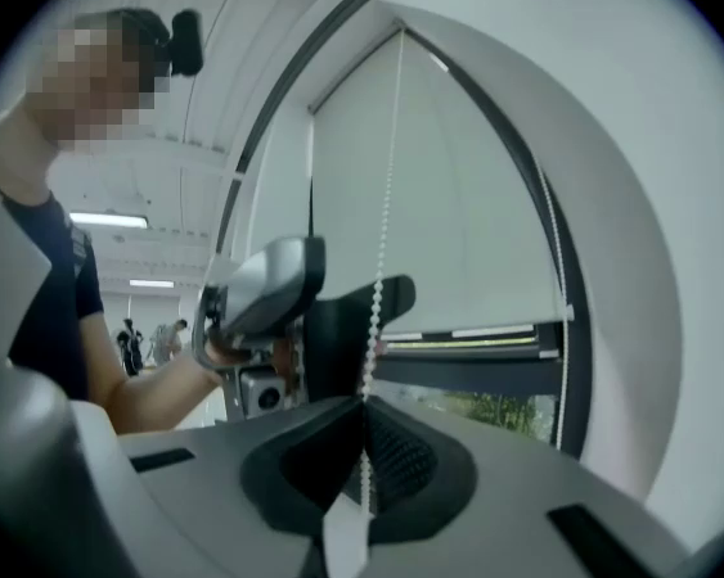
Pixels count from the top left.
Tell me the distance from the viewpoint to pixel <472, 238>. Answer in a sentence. I'd say 31.4 cm.
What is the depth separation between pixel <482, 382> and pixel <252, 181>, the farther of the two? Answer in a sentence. That's about 123.1 cm.
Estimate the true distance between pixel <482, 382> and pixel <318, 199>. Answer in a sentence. I'd say 83.4 cm.
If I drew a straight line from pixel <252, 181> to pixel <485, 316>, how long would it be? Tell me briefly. 203.3 cm or so.
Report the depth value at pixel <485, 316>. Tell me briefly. Roughly 28.8 cm from the viewpoint.
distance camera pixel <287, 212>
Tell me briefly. About 76.0 cm.
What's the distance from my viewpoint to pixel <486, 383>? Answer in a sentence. I'd say 31.0 cm.
